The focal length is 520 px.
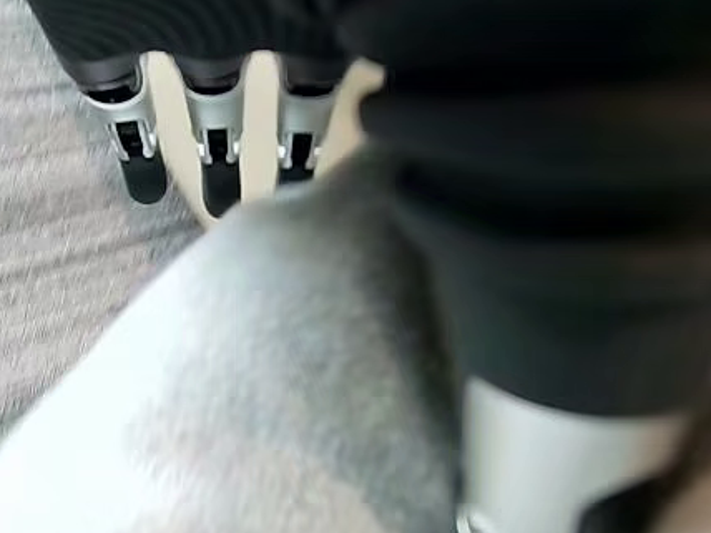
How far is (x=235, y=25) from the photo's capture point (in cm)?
8.0

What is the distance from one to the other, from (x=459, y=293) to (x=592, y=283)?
0.02 metres

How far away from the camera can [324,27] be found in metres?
0.08

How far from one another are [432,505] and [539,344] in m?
0.05

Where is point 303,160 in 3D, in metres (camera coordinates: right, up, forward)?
(-0.021, 0.042, 0.206)

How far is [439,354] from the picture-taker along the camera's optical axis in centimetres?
10.9

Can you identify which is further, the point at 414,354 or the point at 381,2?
the point at 414,354

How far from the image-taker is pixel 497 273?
0.222 ft

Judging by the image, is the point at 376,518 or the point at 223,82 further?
the point at 223,82

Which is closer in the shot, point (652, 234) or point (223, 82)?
point (652, 234)

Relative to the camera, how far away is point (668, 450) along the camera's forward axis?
7.7 cm

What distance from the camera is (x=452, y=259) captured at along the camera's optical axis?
0.236 feet

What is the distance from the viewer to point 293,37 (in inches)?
3.24

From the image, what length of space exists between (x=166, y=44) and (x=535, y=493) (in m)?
0.09

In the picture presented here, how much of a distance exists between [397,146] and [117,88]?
0.321 feet

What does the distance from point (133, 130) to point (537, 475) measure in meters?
0.16

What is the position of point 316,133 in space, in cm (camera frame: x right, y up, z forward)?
(-1.4, 4.7, 18.8)

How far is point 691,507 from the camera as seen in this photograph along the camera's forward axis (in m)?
0.08

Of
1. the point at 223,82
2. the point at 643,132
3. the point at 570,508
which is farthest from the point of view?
the point at 223,82

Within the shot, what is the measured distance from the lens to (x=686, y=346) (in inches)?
2.63

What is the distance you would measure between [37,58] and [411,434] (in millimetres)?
718

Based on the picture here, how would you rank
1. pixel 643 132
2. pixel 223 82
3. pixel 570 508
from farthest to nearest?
1. pixel 223 82
2. pixel 570 508
3. pixel 643 132

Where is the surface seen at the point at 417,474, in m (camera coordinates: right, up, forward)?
(0.012, -0.041, 0.102)
